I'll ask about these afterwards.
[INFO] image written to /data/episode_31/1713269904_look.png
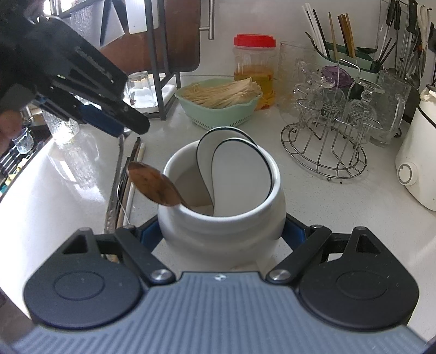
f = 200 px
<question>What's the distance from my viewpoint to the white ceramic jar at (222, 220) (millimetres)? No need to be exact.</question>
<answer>83 mm</answer>
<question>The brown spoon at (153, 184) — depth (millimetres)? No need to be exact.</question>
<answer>91 mm</answer>
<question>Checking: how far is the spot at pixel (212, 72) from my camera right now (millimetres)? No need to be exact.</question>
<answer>479 mm</answer>
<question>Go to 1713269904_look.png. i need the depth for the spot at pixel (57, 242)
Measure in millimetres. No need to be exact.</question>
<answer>186 mm</answer>
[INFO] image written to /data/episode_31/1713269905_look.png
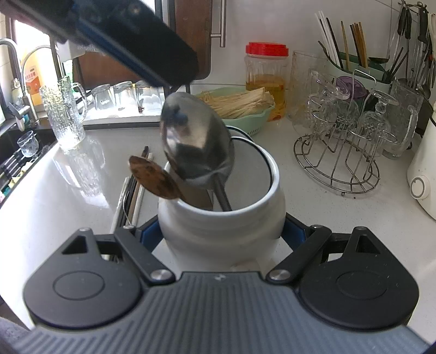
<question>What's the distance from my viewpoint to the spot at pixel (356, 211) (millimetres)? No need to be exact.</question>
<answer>228 mm</answer>
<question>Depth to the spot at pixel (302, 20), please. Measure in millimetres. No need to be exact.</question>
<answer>342 mm</answer>
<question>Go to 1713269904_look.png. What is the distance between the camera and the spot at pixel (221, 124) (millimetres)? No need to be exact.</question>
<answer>331 mm</answer>
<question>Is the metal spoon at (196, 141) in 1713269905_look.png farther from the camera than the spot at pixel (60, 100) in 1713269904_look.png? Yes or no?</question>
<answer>no</answer>
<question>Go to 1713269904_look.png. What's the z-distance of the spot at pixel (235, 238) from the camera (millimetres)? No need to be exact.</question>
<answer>87 mm</answer>
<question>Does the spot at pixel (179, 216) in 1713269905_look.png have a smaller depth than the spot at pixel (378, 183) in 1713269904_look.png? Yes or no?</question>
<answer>yes</answer>
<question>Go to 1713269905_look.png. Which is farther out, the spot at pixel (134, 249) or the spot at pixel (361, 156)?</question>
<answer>the spot at pixel (361, 156)</answer>
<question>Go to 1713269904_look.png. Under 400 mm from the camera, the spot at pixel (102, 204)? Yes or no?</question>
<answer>yes</answer>
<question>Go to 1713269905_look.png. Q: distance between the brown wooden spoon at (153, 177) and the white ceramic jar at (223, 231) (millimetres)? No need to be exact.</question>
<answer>39 mm</answer>
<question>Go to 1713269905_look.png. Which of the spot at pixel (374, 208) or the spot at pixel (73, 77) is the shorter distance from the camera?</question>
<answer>the spot at pixel (374, 208)</answer>
